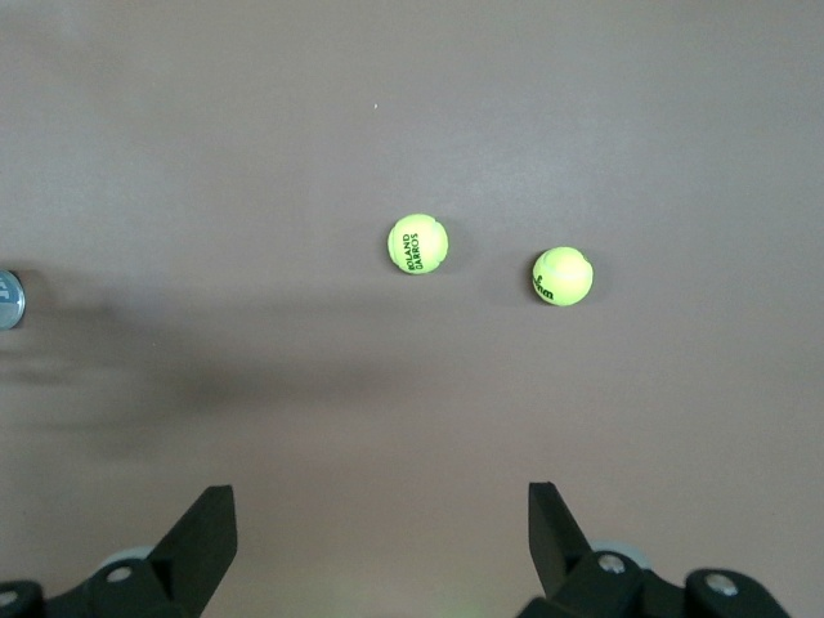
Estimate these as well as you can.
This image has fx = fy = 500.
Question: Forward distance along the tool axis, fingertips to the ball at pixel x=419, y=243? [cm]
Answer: 39.7

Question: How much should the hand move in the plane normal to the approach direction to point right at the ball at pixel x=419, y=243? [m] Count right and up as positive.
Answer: 0.019, 0.088

